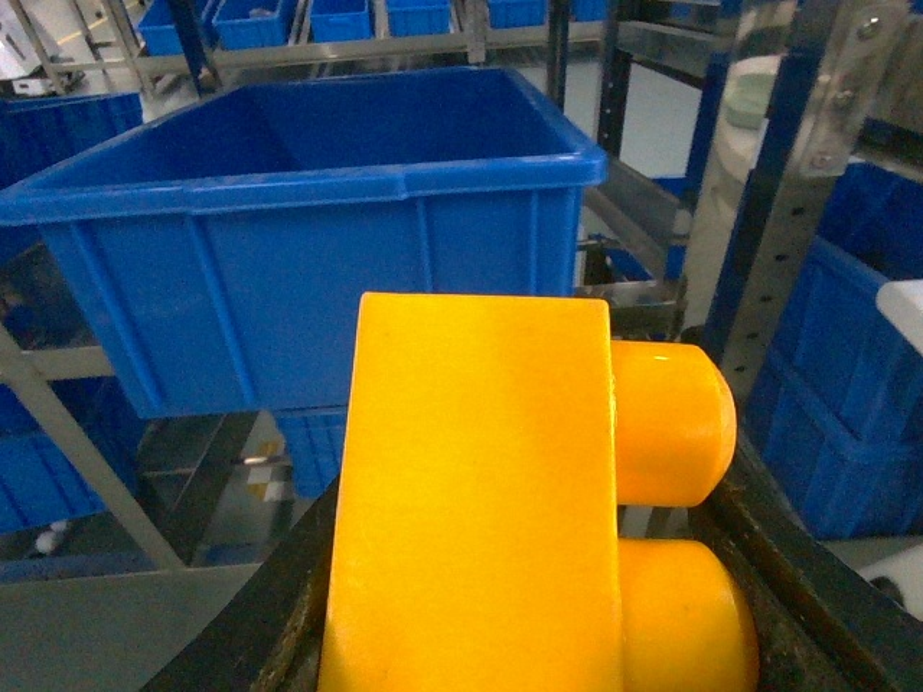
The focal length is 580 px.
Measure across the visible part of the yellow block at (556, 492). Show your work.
Physical size ~ 5.3 cm
Endpoints: (339, 492), (711, 492)
Apparent size = 711 - 339 = 372 px
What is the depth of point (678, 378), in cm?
8.2
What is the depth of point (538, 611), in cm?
6.8
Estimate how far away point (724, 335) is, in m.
0.620
